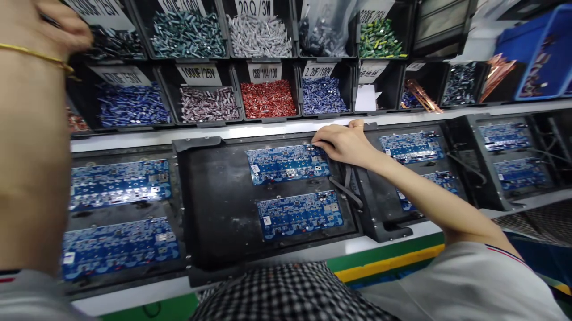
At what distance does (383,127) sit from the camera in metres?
0.32

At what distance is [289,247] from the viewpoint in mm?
259

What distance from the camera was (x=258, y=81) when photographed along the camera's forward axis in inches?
11.63

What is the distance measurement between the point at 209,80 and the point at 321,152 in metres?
0.29

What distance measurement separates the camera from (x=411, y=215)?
30.8 cm

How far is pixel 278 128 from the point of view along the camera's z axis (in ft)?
0.96

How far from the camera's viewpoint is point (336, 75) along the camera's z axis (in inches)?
12.29

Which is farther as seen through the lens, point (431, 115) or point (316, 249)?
point (431, 115)

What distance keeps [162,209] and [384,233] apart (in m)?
0.40

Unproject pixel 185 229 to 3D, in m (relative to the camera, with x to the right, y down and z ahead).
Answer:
(-0.155, 0.143, 0.221)

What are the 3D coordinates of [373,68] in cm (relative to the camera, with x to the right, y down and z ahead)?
(19.8, -27.4, 30.9)

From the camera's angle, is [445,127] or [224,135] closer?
[224,135]

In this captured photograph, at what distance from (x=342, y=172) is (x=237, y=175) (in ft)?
0.71

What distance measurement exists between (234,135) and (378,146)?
32.5 centimetres

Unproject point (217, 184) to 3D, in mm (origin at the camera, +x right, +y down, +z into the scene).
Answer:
(-125, 59, 267)

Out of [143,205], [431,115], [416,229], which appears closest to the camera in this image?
[143,205]

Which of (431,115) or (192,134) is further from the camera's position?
(431,115)

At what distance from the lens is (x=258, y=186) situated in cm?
27.7

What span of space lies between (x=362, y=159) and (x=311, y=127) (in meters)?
0.15

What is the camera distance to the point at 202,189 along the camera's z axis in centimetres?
26.3

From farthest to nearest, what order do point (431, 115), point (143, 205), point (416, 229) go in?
point (431, 115)
point (416, 229)
point (143, 205)

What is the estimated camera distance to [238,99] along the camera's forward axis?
25.4cm

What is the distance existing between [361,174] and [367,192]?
44 millimetres
